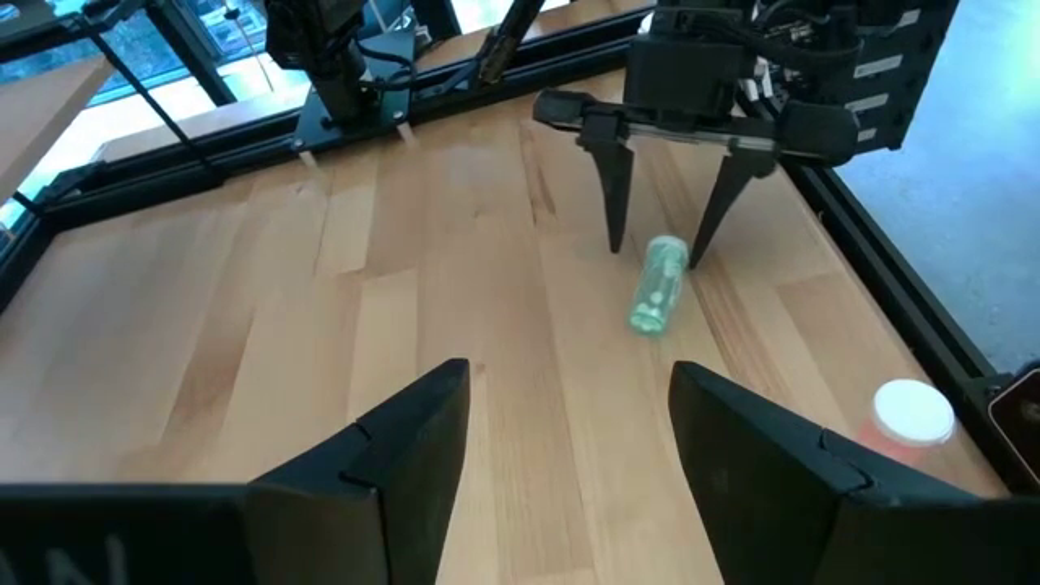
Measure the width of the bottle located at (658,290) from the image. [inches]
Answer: About 1.0in, judging by the image.
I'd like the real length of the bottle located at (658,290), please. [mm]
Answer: Looks like 66mm.
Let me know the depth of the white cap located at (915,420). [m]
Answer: The white cap located at (915,420) sits about 0.203m away.
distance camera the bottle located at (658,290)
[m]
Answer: Estimated at 0.325m.
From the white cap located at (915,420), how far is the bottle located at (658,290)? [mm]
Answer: Roughly 150mm.
